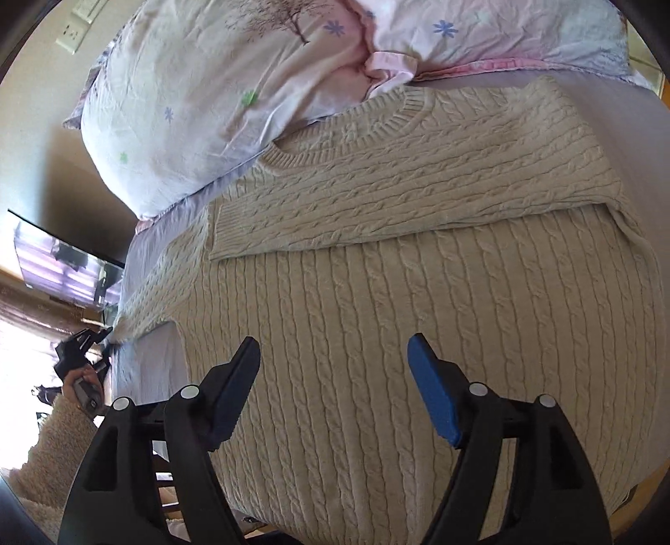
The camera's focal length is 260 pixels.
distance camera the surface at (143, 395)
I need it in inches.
about 14.0 inches
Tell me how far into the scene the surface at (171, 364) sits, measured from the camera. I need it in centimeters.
about 27.6 centimeters
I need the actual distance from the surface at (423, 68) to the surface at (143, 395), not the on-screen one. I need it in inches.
about 26.1 inches
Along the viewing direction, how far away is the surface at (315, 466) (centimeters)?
about 16.8 centimeters
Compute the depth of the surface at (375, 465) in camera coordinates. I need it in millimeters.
about 144 millimeters
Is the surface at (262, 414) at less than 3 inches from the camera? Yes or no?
no
